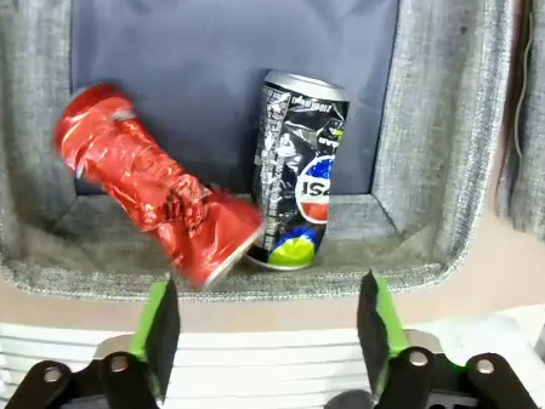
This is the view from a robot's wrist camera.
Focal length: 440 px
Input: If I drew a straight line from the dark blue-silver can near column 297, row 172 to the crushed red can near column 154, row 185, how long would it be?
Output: About 3.2 inches
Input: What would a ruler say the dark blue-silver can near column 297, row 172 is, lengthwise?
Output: About 4.4 inches
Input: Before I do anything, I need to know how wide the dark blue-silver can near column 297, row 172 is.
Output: About 1.8 inches
